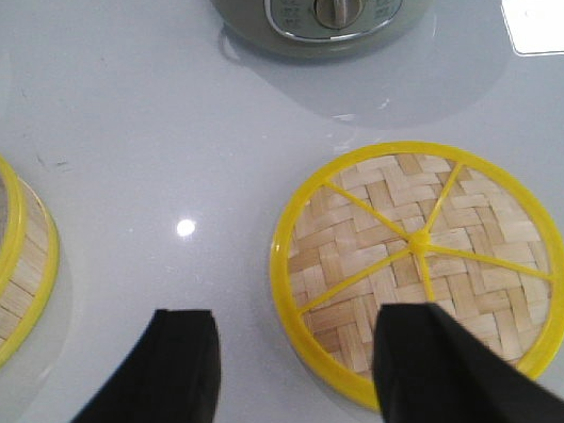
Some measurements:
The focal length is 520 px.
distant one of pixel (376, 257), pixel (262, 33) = pixel (262, 33)
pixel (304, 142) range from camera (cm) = 48
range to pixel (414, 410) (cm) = 8
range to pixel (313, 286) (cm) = 38
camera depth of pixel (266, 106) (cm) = 51
